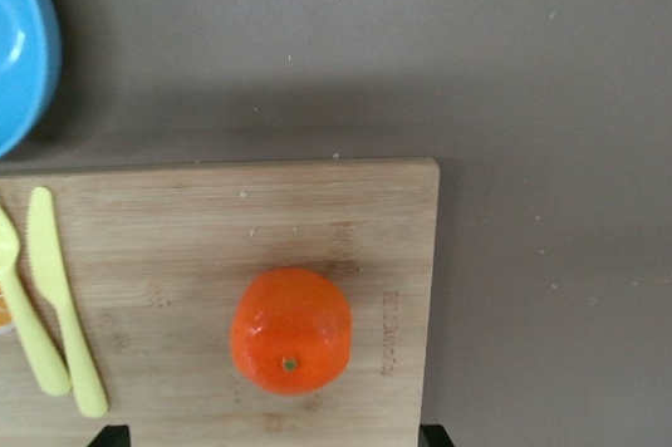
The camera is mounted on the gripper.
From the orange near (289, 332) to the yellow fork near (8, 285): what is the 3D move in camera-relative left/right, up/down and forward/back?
Left 7.1 inches, up 0.9 inches, forward 1.7 inches
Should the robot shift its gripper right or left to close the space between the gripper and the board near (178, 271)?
Left
